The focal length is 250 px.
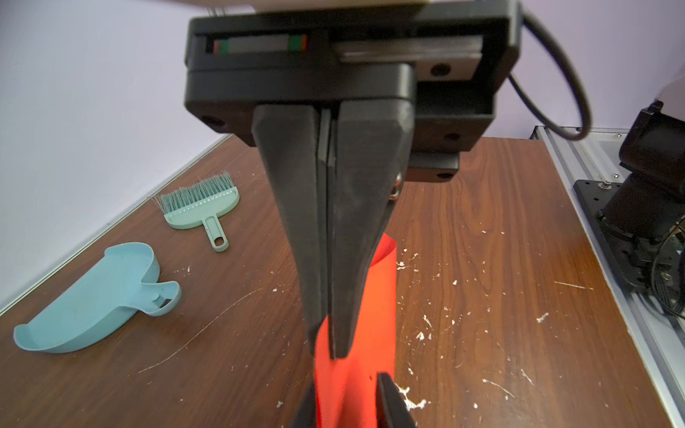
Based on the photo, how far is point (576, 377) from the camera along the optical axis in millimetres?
209

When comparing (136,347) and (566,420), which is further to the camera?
(136,347)

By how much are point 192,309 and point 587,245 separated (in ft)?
1.636

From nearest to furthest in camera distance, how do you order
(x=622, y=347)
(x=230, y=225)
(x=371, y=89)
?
(x=371, y=89) → (x=622, y=347) → (x=230, y=225)

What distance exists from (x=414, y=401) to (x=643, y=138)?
1.149 feet

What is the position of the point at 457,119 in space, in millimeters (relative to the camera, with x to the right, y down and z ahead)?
(37, -28, 83)

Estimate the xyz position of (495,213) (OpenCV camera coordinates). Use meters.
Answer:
(0.226, 0.001, 0.367)

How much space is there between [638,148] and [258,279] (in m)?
0.456

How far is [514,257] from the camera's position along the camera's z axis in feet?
1.010

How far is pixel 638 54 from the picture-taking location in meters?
0.443

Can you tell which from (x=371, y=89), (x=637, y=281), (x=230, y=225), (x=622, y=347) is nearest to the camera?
(x=371, y=89)

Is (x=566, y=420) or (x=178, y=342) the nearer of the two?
(x=566, y=420)

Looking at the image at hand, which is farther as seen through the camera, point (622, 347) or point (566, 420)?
point (622, 347)

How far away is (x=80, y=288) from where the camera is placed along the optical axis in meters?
0.325

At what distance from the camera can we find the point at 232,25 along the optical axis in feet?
0.258

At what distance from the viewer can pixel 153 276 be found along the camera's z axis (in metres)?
0.317

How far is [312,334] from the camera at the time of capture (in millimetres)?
81

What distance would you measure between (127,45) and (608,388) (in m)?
0.763

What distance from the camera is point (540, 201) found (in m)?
0.378

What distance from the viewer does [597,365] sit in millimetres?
214

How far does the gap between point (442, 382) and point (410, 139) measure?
231 mm

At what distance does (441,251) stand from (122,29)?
1.989 ft

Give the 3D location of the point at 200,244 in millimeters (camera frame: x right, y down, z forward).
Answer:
(-211, 44, 376)
